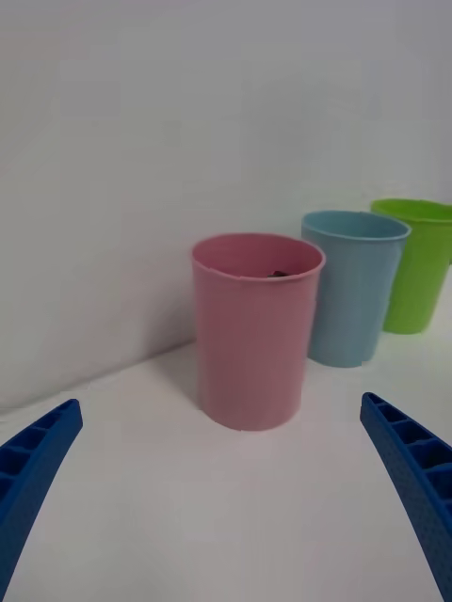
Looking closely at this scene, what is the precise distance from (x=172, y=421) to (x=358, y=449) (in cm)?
24.2

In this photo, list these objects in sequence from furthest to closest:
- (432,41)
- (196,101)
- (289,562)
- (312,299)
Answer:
1. (432,41)
2. (196,101)
3. (312,299)
4. (289,562)

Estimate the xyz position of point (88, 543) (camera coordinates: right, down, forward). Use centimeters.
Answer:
(-13.2, 23.5, 35.7)

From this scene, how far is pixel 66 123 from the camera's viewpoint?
42.6 cm

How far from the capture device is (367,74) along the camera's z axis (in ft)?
2.145

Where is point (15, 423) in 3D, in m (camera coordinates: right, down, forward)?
(-0.283, 0.164, 0.497)

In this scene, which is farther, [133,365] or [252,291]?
[133,365]

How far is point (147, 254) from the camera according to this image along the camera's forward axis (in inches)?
21.53

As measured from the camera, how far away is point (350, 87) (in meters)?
0.643

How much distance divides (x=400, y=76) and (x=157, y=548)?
85.6 centimetres

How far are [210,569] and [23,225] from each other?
16.61 inches

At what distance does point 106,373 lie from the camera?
586mm

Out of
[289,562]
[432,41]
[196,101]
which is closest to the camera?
[289,562]

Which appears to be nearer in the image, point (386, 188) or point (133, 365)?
point (133, 365)

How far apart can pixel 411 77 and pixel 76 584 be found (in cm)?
94.0

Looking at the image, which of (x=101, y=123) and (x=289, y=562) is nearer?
(x=289, y=562)

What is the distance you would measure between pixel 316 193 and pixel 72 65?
0.450m

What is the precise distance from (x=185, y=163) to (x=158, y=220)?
9.0 cm

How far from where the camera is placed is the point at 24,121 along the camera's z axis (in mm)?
403

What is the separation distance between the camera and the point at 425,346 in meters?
0.665

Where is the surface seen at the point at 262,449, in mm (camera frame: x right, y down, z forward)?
(47, 183, 461)

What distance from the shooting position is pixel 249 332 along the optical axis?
413mm

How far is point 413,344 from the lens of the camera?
0.671 m
